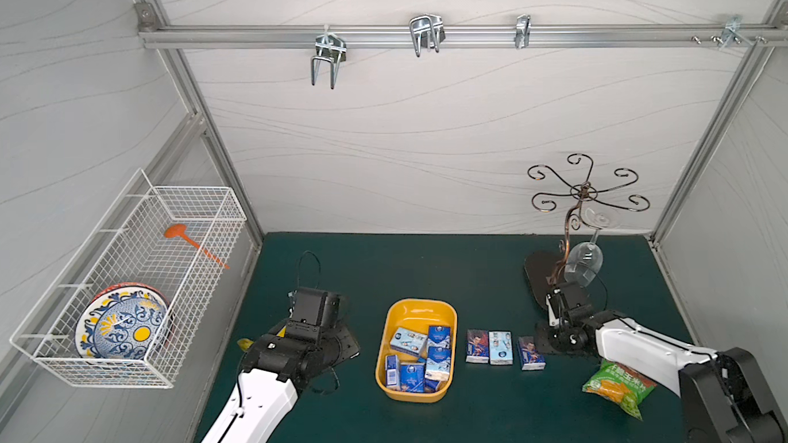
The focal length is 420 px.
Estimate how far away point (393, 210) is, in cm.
119.7
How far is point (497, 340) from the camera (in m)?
0.98
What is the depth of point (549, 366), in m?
0.96
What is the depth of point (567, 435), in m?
0.87
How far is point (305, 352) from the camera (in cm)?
53.7
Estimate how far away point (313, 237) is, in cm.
122.9
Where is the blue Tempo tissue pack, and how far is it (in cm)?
(411, 376), 90.0 cm
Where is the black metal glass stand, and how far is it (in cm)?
(544, 272), 111.5 cm
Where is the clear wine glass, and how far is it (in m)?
(583, 264), 0.907 m
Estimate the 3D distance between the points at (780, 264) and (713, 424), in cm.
54.8
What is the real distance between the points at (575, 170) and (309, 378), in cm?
70.2
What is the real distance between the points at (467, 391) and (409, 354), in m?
0.16
